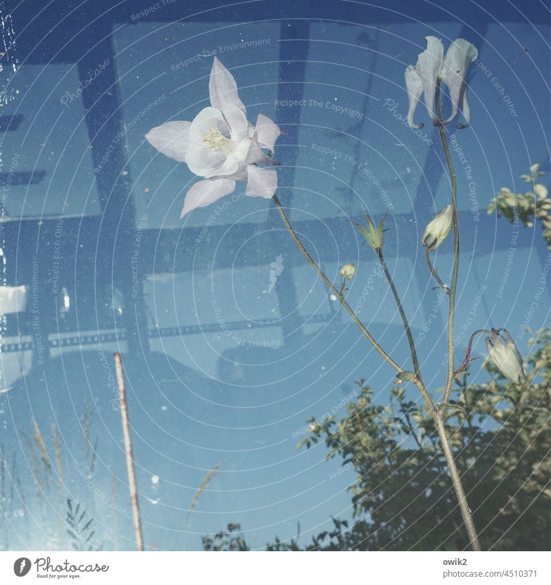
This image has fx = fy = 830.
distance from camera to the slender stalk seen at <450, 332>:
375 mm.
lens-to-drooping flower bud seen at <505, 355> distance:
376 mm.
line length the white columbine flower seen at <221, 145> to the flower petal seen at <430, 70>:
103 mm.
the surface at <248, 280> depth from viewpoint:
385 mm.
estimated depth of the green flower stem seen at <456, 253>:
379 mm.
